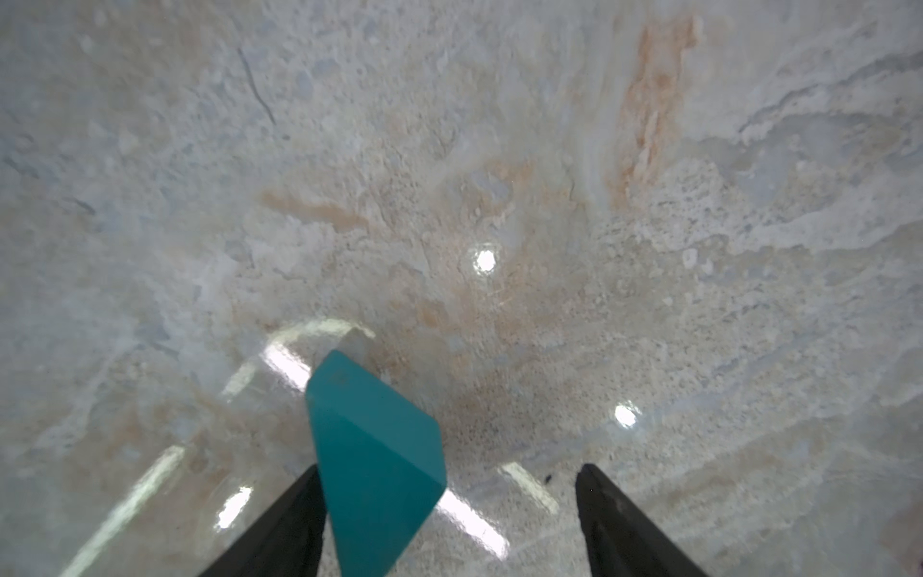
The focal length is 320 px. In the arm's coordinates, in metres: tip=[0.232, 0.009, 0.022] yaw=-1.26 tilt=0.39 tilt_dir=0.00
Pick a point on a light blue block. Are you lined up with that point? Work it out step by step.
Light blue block: at (376, 437)
Going straight down, the gripper lands at: (450, 451)
Error right in the picture ≈ -0.020 m
Error up in the picture ≈ 0.021 m
Picture right, in the arm's axes = (cos(yaw), sin(yaw)) = (cos(-1.26), sin(-1.26)) = (0.306, -0.952)
Picture up, in the arm's axes = (-sin(yaw), cos(yaw)) = (0.952, 0.306)
Move = error right * picture right + error up * picture up = -0.020 * (0.306, -0.952) + 0.021 * (0.952, 0.306) = (0.014, 0.025) m
Target = tip + move = (0.232, 0.009) + (0.014, 0.025) = (0.246, 0.034) m
Length of the move = sqrt(0.014^2 + 0.025^2) = 0.029 m
Lined up (within 0.02 m)? 0.029 >= 0.02, so no
